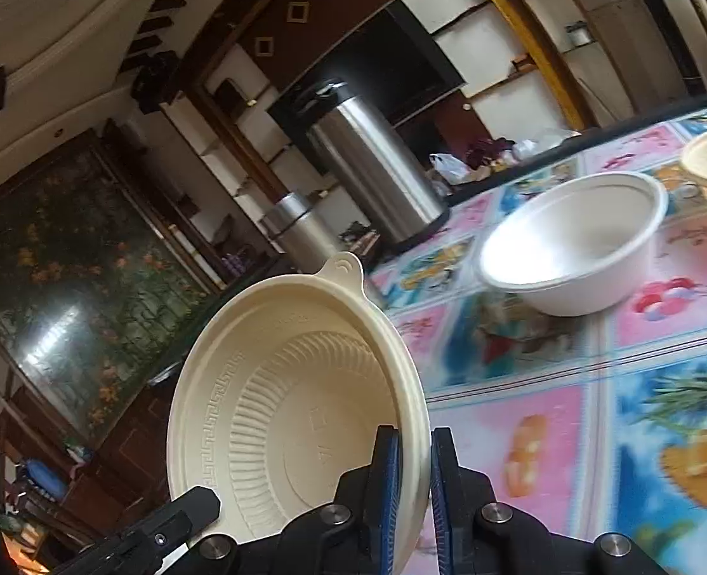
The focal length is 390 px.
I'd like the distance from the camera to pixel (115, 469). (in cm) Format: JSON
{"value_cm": 229}
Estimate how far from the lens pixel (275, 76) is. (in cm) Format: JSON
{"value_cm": 261}
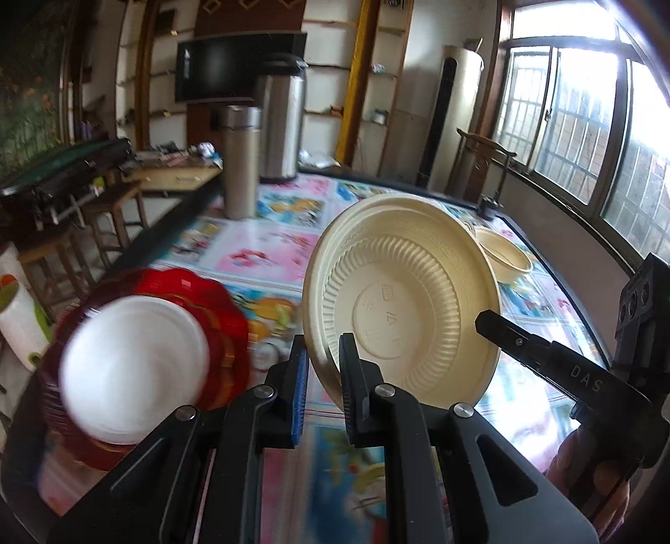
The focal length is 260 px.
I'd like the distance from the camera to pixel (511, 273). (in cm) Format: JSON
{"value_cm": 34}
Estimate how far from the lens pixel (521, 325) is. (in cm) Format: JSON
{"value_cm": 30}
